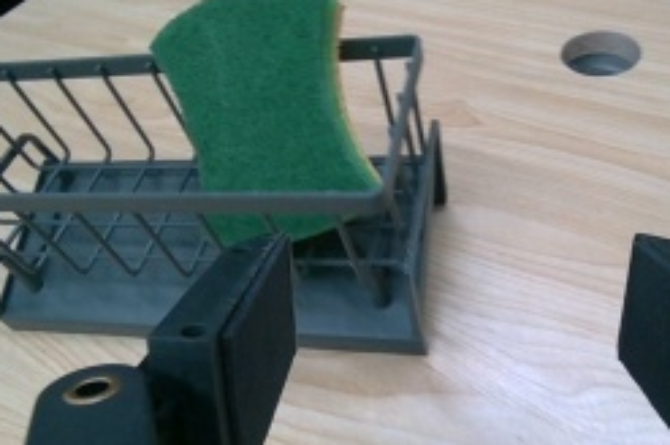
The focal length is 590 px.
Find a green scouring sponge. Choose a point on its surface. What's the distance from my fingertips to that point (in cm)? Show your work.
Where the fingertips would meet: pixel (458, 289), depth: about 11.2 cm
Green scouring sponge: pixel (245, 50), depth: about 22.8 cm
Forward = object depth - fingertip depth = 22.8 - 11.2 = 11.6 cm
Right of the fingertips: about -7.3 cm
Down from the fingertips: about -8.6 cm
Distance = sqrt(forward^2 + right^2 + down^2) = sqrt(11.6^2 + (-7.3)^2 + (-8.6)^2) = 16.2 cm
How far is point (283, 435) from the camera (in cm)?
25.5
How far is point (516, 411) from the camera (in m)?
0.24
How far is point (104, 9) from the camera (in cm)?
53.4
